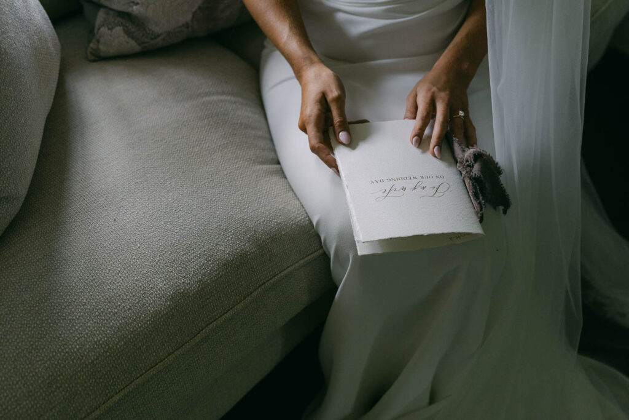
From the lens, the gray silk ribbon at <480, 176> is about 685 mm away.
The camera is separated from the white vow booklet at <402, 191> by 682 mm.
The camera sees the surface at <522, 318> at a depth of 830 mm.
The distance from the camera to the surface at <313, 76> comes out to 794 mm.
